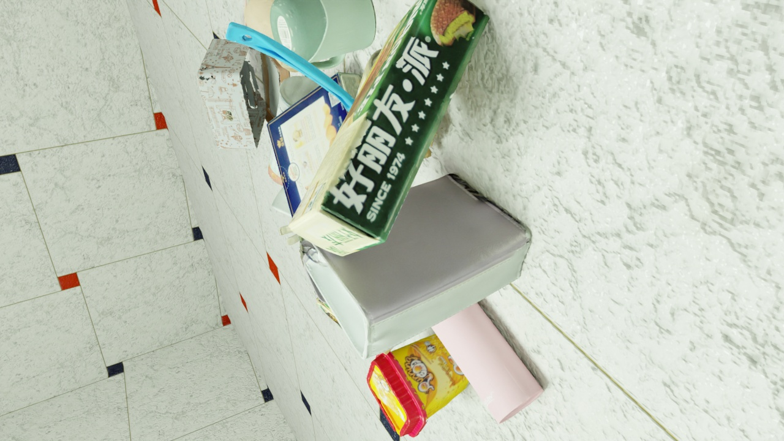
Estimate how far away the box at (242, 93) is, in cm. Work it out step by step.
Edges: (237, 43), (237, 149)
Actual size parallel to the image plane ≈ 20.1 cm
Size in the image = 149 − 43 = 106 px
Focal length ≈ 560 px
Depth = focal length × actual size ÷ size in the image = 560 × 20.1 ÷ 106 = 106.2 cm
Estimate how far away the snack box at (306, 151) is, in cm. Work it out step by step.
Edges: (348, 73), (277, 209)
Actual size parallel to the image plane ≈ 21.8 cm
Size in the image = √((348 − 277)² + (209 − 73)²) = 153 px
Depth = focal length × actual size ÷ size in the image = 560 × 21.8 ÷ 153 = 79.8 cm
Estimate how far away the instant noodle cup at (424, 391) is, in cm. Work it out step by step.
Edges: (380, 407), (452, 357)
Actual size parallel to the image plane ≈ 12.3 cm
Size in the image = √((452 − 380)² + (407 − 357)²) = 88 px
Depth = focal length × actual size ÷ size in the image = 560 × 12.3 ÷ 88 = 78.3 cm
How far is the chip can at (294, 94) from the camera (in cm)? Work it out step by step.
Edges: (294, 75), (280, 184)
Actual size parallel to the image plane ≈ 18.5 cm
Size in the image = √((294 − 280)² + (184 − 75)²) = 110 px
Depth = focal length × actual size ÷ size in the image = 560 × 18.5 ÷ 110 = 94.2 cm
